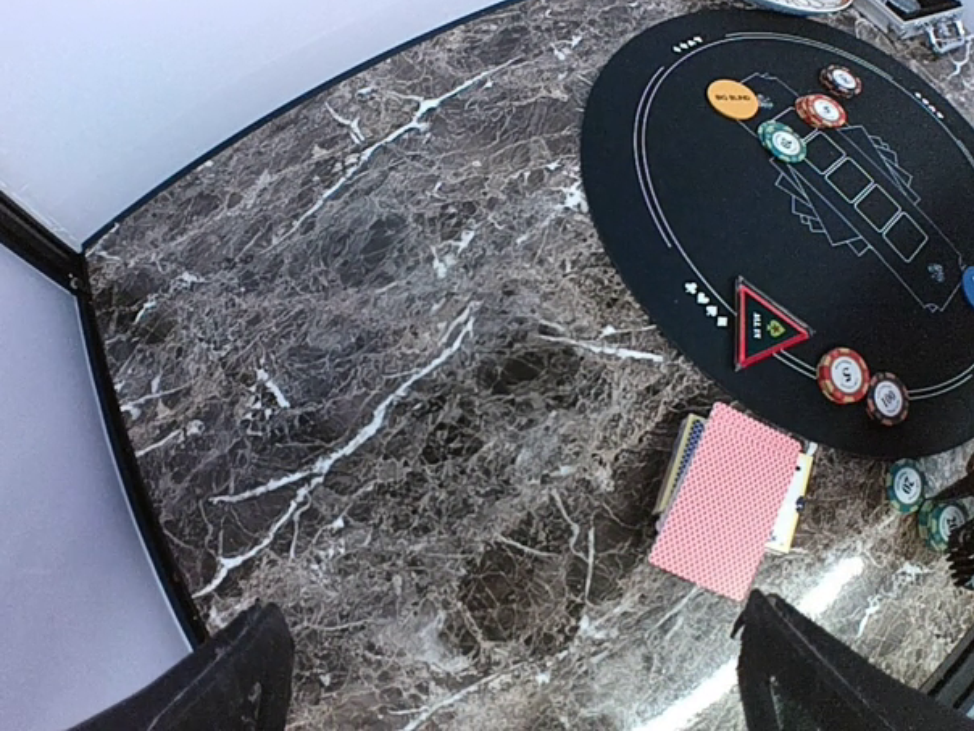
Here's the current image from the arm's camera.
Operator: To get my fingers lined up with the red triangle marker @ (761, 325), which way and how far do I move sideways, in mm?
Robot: From here, 180 mm right.
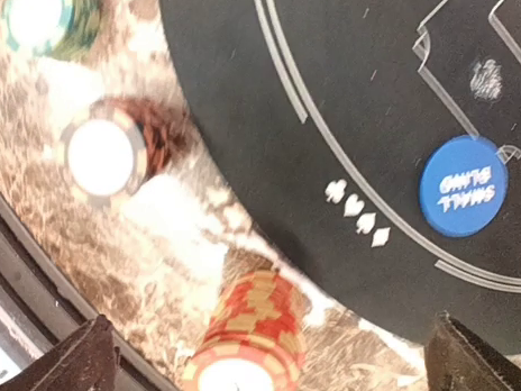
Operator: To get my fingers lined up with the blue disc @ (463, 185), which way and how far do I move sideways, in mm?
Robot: From here, 92 mm right.
